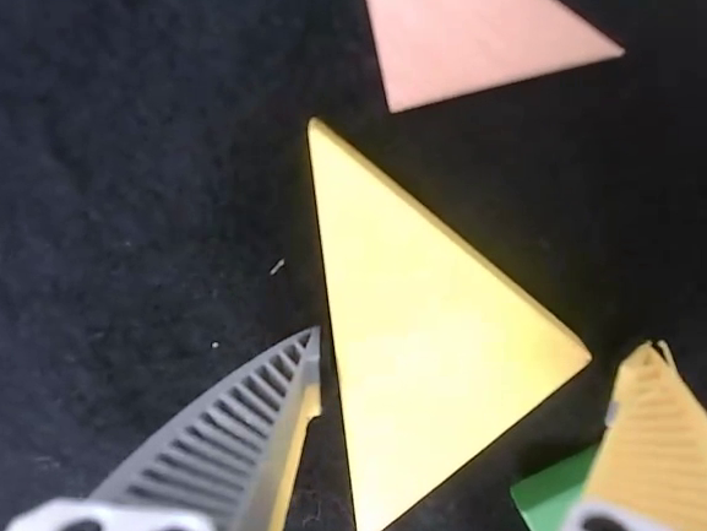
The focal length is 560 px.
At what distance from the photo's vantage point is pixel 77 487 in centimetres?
12.4

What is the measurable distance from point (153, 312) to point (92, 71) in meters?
0.043

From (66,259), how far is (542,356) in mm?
87

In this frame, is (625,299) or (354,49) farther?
(625,299)

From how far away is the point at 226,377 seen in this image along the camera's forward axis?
0.110 metres

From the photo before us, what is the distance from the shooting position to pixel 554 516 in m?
0.116

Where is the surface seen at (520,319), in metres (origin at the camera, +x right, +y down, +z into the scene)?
(0.030, 0.010, 0.102)

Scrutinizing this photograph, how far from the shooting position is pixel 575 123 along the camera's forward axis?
0.089 metres

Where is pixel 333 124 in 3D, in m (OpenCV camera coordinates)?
(-0.003, -0.022, 0.088)

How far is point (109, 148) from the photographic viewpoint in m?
0.089

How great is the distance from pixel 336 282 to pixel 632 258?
0.175 feet

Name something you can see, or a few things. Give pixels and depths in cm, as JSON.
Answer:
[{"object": "pink triangle", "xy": [474, 25], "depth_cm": 8.1}, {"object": "large yellow triangle", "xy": [425, 339], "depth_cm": 10.4}]

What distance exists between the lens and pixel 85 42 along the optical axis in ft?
0.267

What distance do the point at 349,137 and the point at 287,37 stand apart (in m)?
0.018

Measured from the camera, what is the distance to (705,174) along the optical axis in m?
0.094

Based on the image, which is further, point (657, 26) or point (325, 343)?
point (325, 343)

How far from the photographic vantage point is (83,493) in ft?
0.409
